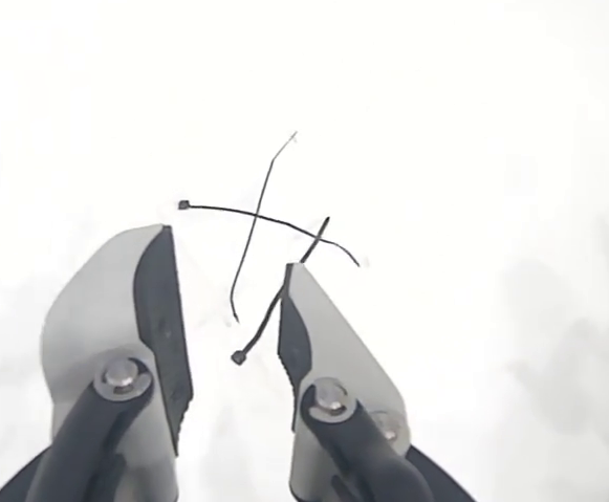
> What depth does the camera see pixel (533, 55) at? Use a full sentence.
From the lens, pixel (533, 55) is about 0.327 m away.
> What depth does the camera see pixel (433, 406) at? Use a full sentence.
From the lens, pixel (433, 406) is about 0.288 m away.
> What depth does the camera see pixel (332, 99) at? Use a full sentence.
From the lens, pixel (332, 99) is about 0.265 m away.
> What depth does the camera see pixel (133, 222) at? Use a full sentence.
From the lens, pixel (133, 222) is about 0.218 m away.
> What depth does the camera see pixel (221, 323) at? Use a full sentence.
From the lens, pixel (221, 323) is about 0.235 m away.
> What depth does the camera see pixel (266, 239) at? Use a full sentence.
From the lens, pixel (266, 239) is about 0.246 m away.
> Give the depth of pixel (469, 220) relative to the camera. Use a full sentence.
The camera is separated from pixel (469, 220) by 0.302 m.
